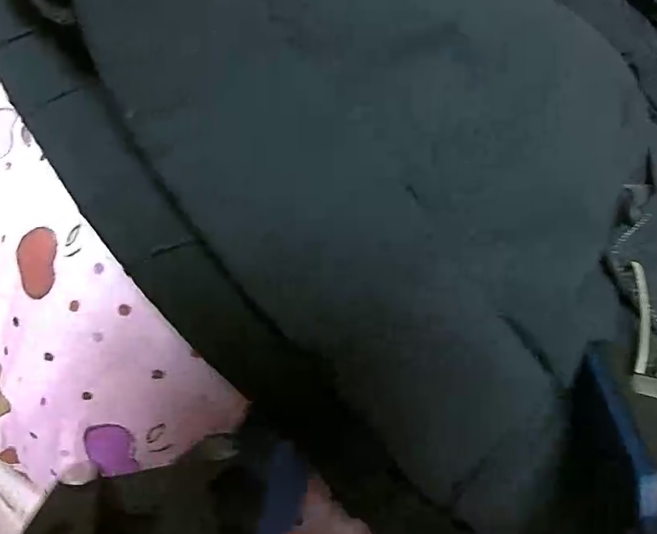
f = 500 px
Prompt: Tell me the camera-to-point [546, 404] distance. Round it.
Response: 10 cm

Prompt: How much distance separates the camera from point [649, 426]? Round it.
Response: 7 cm

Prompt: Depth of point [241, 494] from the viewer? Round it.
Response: 8 cm

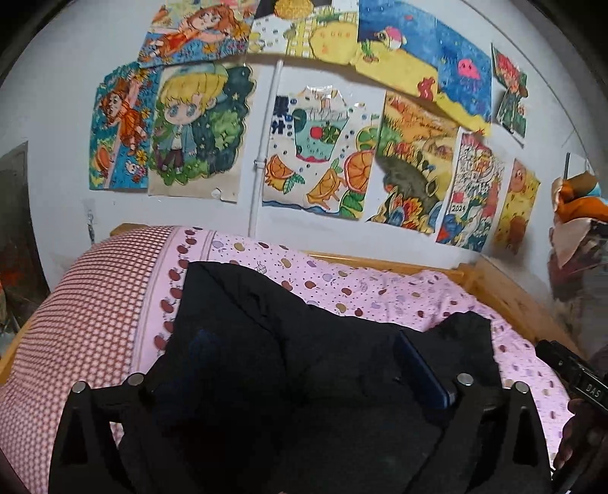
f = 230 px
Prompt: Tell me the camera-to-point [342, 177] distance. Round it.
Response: 54 cm

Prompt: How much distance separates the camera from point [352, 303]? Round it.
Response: 40 cm

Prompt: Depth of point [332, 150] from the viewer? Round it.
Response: 51 cm

